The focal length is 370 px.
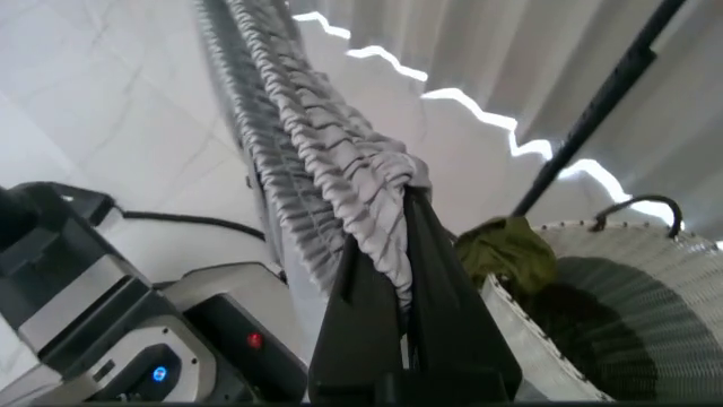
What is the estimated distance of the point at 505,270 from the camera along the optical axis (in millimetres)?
594

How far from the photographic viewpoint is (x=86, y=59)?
157.9cm

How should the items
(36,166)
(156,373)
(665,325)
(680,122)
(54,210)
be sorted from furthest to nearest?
(36,166)
(680,122)
(665,325)
(54,210)
(156,373)

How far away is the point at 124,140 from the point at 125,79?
0.360 metres

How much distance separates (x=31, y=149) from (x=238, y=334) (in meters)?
1.209

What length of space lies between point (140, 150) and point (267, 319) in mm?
933

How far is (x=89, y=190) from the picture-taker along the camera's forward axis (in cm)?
114.3

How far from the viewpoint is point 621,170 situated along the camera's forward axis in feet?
4.028

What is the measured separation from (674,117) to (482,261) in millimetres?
889

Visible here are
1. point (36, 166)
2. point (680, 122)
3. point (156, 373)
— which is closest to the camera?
point (156, 373)

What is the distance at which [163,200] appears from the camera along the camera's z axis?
1.188m

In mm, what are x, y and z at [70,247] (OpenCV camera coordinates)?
(-419, 62, 526)

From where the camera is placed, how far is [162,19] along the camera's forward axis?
5.720ft

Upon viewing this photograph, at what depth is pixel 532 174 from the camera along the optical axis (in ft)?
4.280

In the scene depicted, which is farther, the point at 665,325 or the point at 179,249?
the point at 179,249

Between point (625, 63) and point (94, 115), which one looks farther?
point (94, 115)

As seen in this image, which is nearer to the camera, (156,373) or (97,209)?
(156,373)

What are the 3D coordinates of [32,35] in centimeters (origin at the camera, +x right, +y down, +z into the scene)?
(-150.0, -77.7, 166.2)

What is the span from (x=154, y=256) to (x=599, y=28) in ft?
4.719

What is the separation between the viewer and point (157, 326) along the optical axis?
480 millimetres

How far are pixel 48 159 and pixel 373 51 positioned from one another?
1.327 meters

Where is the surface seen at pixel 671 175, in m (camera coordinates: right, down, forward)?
(0.987, -0.090, 1.134)

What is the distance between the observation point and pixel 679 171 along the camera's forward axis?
3.648ft
